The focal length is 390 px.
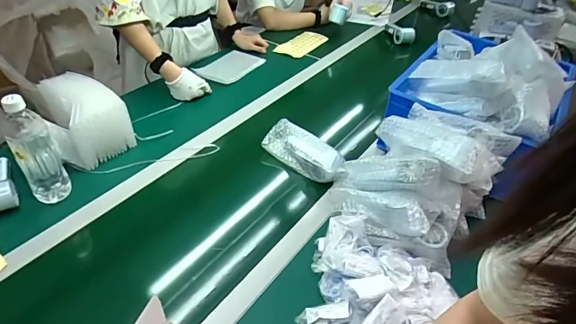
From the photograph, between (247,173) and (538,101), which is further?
(247,173)

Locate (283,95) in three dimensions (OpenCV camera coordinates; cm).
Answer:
(-1.3, -19.1, 111.5)

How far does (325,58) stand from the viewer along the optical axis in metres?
1.28

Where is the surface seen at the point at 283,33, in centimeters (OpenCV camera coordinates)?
(-1.6, -47.6, 143.4)

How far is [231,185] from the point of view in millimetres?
1027

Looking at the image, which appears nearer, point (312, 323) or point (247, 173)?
point (312, 323)

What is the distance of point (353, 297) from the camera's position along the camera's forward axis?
586 millimetres

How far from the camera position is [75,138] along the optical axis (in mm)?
791

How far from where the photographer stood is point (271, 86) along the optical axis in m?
1.15

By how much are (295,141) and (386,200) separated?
0.918 ft

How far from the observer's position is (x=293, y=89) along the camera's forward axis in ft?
3.73

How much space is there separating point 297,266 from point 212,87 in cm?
59.8

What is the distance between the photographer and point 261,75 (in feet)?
3.87

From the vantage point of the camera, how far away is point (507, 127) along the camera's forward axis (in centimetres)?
74.0

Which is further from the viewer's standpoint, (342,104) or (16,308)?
(342,104)

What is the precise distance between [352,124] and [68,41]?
4.457 feet

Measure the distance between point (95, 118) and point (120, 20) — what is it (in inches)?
12.18

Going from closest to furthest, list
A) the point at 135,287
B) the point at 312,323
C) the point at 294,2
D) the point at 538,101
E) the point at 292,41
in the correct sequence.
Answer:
the point at 312,323 < the point at 538,101 < the point at 135,287 < the point at 292,41 < the point at 294,2

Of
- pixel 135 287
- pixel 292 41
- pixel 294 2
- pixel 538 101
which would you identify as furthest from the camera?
pixel 294 2

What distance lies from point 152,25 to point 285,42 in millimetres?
503

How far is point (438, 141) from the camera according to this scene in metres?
0.65

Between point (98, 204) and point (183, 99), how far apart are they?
1.301 ft

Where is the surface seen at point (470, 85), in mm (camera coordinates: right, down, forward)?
(377, -158, 801)
